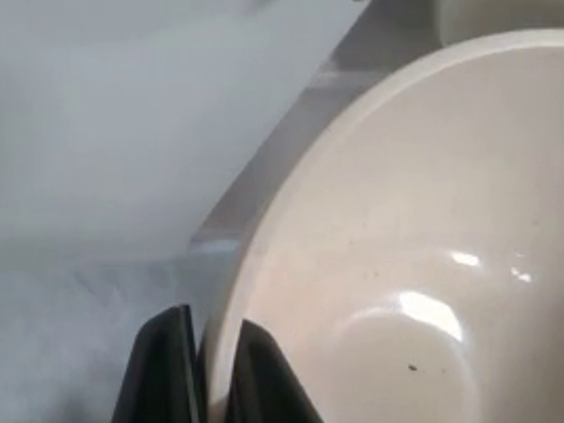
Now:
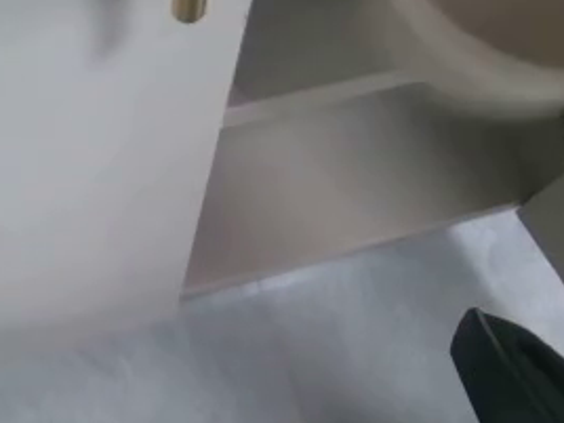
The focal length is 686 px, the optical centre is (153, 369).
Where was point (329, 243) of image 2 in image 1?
hidden
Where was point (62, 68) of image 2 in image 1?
[221, 17]
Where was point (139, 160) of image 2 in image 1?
[228, 107]
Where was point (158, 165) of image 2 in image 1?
[239, 114]
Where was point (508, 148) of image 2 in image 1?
hidden
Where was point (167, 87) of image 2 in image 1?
[283, 50]
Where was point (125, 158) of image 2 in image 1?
[219, 102]
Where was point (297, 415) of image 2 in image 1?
hidden
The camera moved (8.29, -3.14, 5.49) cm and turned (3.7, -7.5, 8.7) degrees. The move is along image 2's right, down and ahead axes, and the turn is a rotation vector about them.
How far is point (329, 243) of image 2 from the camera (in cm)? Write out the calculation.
Same point in image 1: hidden, so can't triangulate
Depth by eye ≈ 65.5 cm
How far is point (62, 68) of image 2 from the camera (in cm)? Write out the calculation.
Same point in image 1: (221, 17)
Lens distortion: small
Corrected for the turn = (221, 17) rotated by (-3.7, 7.5, -8.7) degrees = (259, 53)
Shift in x = 259 - 62 = 197 px
Pixels from centre = 259 - 153 = 106 px
Depth = (focal length × move right - pixels from centre × move ahead) / shift = (686 × 8.29 - 106 × 5.49) / 197 = (5686.94 - 581.94) / 197 = 5105 / 197 = 25.9 cm
